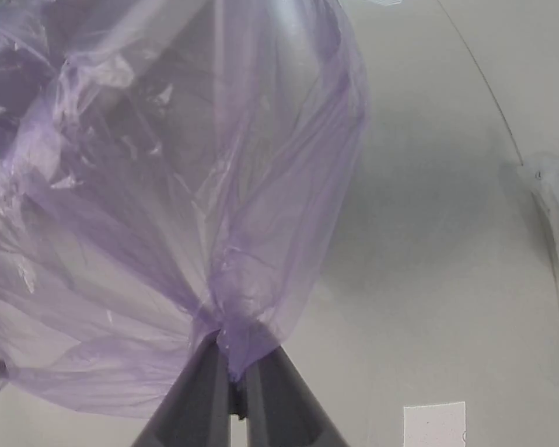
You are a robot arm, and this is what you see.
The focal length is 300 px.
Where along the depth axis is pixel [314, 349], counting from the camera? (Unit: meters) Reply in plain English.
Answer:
It's about 0.240 metres away.
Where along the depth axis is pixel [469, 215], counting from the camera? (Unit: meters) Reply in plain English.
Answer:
It's about 0.233 metres away.
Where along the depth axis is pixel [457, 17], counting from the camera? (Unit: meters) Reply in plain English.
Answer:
It's about 0.286 metres away.
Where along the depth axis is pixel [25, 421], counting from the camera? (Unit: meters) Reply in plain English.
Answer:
It's about 0.314 metres away.
